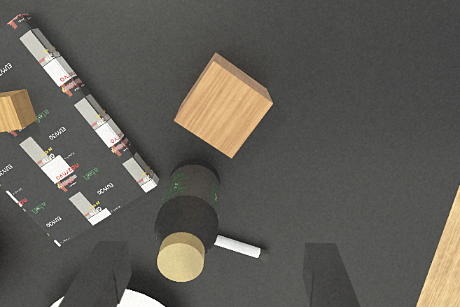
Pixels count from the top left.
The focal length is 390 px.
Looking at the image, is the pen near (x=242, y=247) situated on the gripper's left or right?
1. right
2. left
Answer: 1
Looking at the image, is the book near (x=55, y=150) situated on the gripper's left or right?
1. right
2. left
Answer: 2
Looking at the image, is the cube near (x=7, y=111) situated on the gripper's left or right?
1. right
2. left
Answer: 2
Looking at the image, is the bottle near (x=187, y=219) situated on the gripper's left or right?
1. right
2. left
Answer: 2
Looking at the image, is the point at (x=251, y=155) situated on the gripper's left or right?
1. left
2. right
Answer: 2
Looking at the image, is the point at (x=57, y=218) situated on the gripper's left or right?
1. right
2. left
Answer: 2
